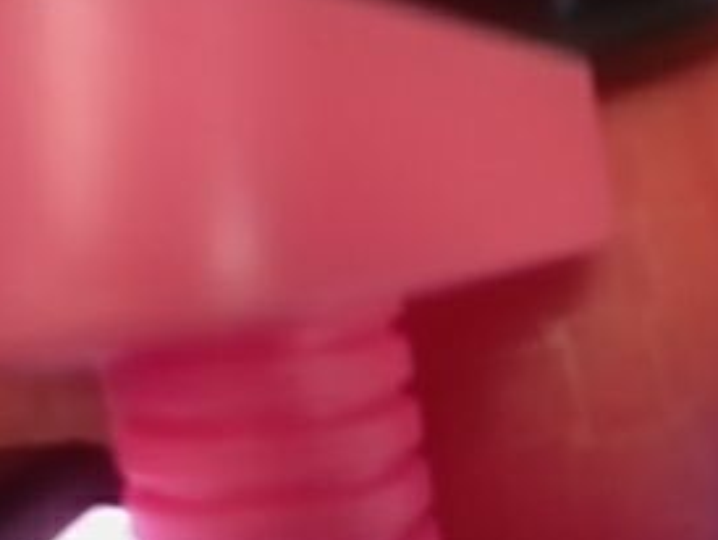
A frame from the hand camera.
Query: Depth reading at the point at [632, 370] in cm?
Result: Approx. 7.3 cm
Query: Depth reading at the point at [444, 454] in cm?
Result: Approx. 7.4 cm
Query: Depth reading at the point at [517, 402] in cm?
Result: Approx. 7.4 cm
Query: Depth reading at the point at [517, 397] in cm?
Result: Approx. 7.4 cm
